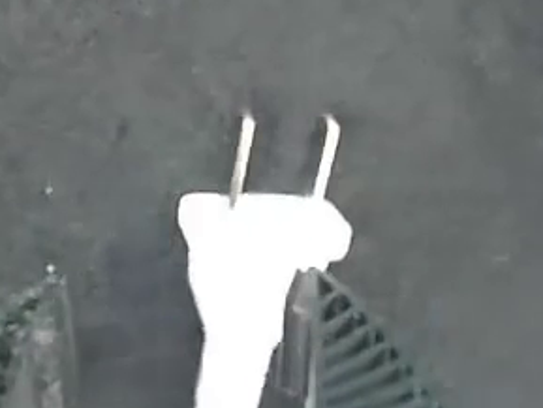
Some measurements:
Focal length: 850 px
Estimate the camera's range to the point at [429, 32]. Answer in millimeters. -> 136 millimeters.
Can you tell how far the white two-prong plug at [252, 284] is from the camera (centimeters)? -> 13.0 centimeters.
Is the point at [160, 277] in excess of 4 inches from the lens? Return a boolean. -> True
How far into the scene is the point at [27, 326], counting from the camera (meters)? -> 0.112 meters.
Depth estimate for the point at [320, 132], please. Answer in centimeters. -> 13.4 centimeters.
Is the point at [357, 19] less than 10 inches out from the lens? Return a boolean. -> True
